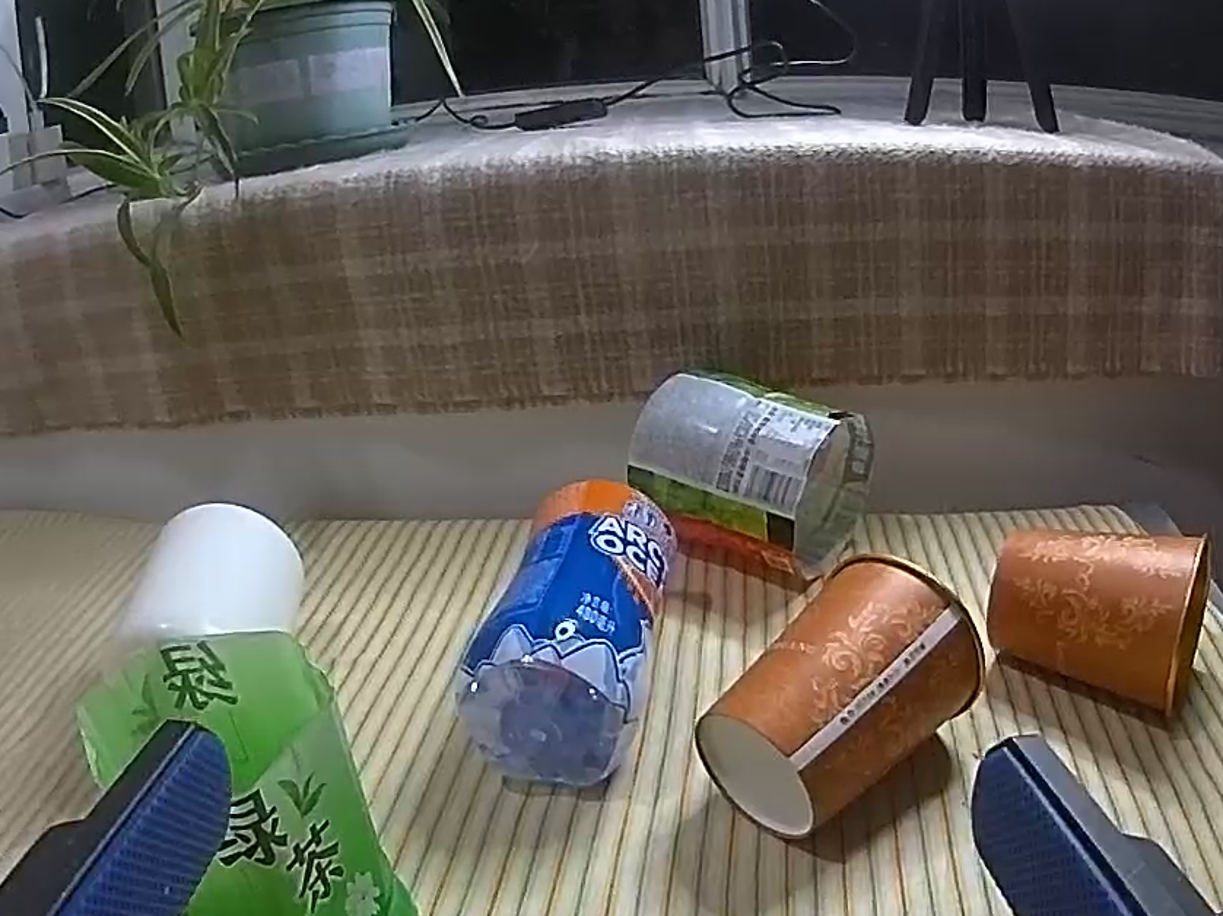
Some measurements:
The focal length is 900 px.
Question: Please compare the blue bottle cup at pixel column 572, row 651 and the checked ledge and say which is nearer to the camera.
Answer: That's the blue bottle cup.

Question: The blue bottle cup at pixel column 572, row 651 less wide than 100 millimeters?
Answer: Yes

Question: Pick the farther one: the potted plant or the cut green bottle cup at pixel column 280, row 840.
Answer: the potted plant

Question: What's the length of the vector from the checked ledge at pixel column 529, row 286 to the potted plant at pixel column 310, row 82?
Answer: approx 242 millimeters

